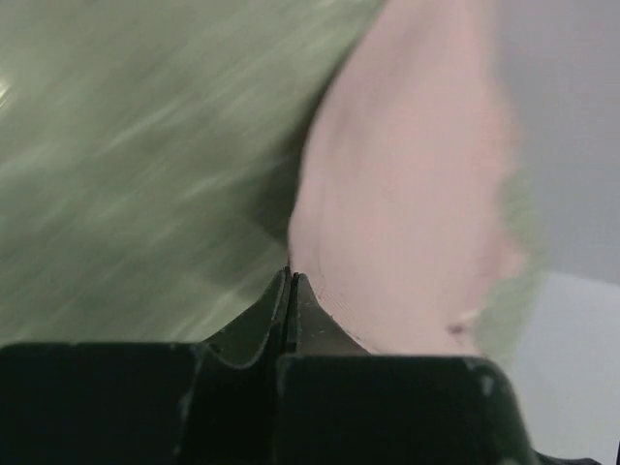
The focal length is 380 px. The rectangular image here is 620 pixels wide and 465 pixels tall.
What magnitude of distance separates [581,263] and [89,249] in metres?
0.875

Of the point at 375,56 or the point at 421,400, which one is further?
the point at 375,56

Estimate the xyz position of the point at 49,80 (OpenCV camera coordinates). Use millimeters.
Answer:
(-116, -69, 168)

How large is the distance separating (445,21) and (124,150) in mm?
320

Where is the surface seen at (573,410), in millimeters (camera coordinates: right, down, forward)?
(498, 330, 706)

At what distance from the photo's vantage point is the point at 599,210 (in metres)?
0.593

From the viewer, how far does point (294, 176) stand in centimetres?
27.6

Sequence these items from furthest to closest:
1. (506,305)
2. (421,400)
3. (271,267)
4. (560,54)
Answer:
(506,305) > (560,54) > (271,267) > (421,400)

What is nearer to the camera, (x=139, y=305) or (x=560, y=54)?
(x=139, y=305)

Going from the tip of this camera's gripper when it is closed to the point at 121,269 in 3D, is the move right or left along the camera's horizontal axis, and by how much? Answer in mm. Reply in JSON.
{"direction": "left", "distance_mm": 97}

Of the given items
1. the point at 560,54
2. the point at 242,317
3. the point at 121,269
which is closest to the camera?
the point at 242,317

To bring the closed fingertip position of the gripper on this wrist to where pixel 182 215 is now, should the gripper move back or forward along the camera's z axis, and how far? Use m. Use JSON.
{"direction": "forward", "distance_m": 0.075}

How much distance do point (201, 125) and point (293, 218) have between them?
3.68 inches

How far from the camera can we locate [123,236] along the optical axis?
0.204 m

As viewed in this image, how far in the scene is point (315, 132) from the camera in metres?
0.276

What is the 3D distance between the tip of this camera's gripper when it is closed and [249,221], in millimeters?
117

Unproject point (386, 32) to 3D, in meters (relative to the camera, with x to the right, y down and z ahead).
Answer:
(0.063, -0.165, 0.306)

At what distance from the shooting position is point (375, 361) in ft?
0.108

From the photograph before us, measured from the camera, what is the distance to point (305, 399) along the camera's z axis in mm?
31

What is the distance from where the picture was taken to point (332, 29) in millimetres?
269

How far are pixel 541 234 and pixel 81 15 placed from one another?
2.574 ft

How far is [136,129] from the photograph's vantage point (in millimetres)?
197

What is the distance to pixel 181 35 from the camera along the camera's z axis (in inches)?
7.91

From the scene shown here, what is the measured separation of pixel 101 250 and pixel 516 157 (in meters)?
0.555

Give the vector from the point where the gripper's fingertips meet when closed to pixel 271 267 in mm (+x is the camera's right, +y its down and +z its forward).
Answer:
(-21, 7, 132)

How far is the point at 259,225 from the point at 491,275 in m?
0.446
